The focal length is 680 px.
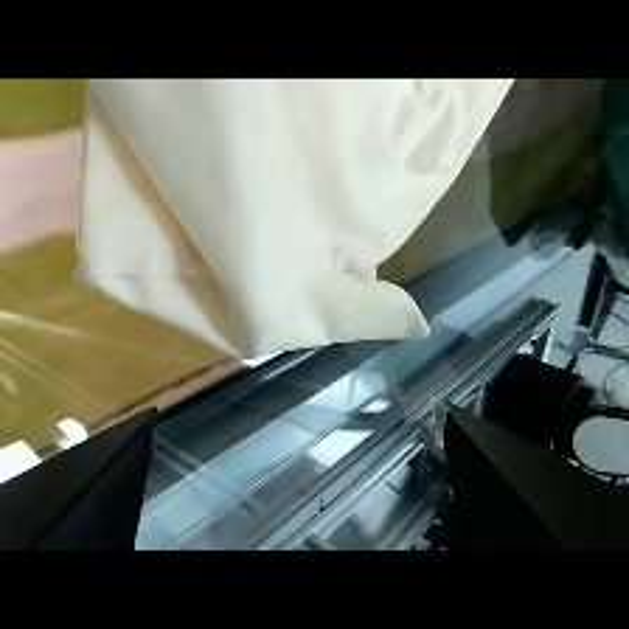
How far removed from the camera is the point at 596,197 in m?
0.804

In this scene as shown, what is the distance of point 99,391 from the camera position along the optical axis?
321 mm

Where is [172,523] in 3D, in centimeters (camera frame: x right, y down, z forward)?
(-6.2, 10.4, 35.1)

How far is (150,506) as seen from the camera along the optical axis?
0.336 m

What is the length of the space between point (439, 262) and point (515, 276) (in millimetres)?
159

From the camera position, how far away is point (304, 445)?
0.446 m

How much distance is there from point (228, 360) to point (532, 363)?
42.8 centimetres

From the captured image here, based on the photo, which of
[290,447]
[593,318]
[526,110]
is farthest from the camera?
[593,318]

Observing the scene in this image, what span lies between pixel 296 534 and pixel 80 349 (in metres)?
0.215

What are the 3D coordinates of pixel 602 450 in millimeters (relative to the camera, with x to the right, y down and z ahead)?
(299, 122, 652)

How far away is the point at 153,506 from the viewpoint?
1.110ft

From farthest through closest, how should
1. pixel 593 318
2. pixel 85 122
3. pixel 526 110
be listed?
1. pixel 593 318
2. pixel 526 110
3. pixel 85 122

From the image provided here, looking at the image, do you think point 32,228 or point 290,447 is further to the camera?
point 290,447

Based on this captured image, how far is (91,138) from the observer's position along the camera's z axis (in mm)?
259

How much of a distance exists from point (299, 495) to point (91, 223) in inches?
10.38

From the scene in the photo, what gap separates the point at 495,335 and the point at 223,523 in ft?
1.396

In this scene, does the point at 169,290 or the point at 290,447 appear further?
the point at 290,447

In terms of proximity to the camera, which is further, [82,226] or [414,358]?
[414,358]

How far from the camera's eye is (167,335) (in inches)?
13.63

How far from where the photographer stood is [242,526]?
415 millimetres

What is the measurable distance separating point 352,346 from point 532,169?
33.3 cm

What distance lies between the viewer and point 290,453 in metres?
0.433

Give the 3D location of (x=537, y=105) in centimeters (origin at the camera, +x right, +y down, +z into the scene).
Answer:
(23.0, -20.6, 63.3)
